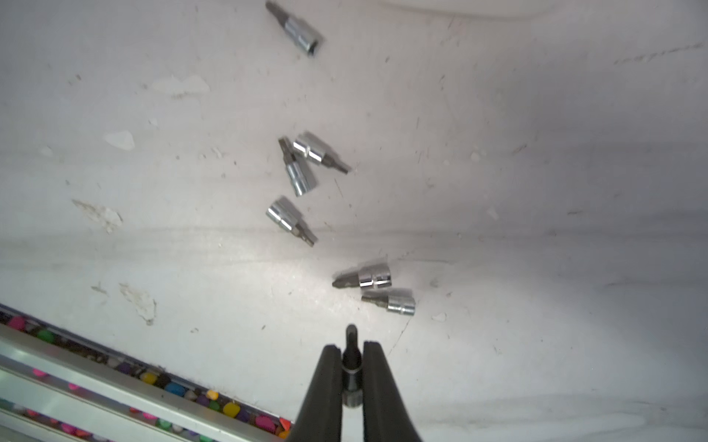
What's the z-distance of the spot at pixel (278,53) from the camera? Answer in a sentence. The distance from the camera to the spot at pixel (278,53) is 14 cm.
So which is further, the spot at pixel (614,346) or the spot at pixel (235,84)? Answer in a sentence. Of the pair the spot at pixel (614,346) and the spot at pixel (235,84), the one farther out is the spot at pixel (614,346).
How far from the camera would you say the spot at pixel (639,337) is? Answer in a sentence. By my estimate, the spot at pixel (639,337) is 18 cm from the camera.
I need to know: is the spot at pixel (60,404) over 40 cm from the camera? (Y/N) N
What is the depth value of the spot at pixel (502,318)? Answer in a sentence. Measured from the camera, the spot at pixel (502,318) is 17 cm away.
The spot at pixel (119,31) — depth? Answer in a sentence. Seen from the camera, the spot at pixel (119,31) lies at a depth of 14 cm.
